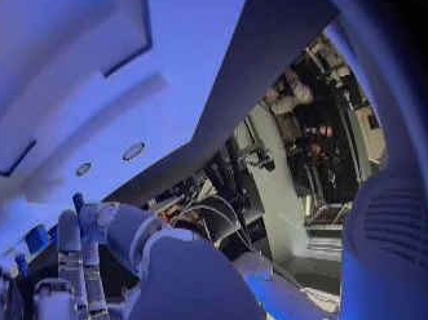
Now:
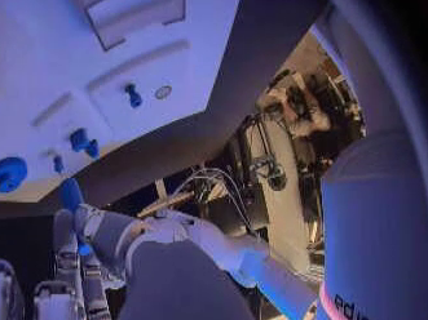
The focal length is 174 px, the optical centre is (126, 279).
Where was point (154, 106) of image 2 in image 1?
[124, 167]
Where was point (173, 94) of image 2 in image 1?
[149, 146]
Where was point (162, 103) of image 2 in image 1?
[134, 161]
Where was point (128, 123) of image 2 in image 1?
[96, 191]
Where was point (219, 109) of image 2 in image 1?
[208, 132]
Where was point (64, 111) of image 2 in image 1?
[4, 227]
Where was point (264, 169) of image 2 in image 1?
[252, 157]
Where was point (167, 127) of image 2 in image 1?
[146, 170]
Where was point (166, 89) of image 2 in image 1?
[137, 147]
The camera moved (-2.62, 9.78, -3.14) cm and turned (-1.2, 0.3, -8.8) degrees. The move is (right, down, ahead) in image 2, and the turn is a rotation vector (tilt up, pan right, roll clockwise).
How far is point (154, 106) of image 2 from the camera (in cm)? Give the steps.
Same point in image 1: (124, 167)
Lens distortion: too large to triangulate
Depth ≈ 19.8 cm
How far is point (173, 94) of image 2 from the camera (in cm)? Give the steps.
Same point in image 1: (149, 146)
Lens distortion: too large to triangulate
Depth ≈ 18.4 cm
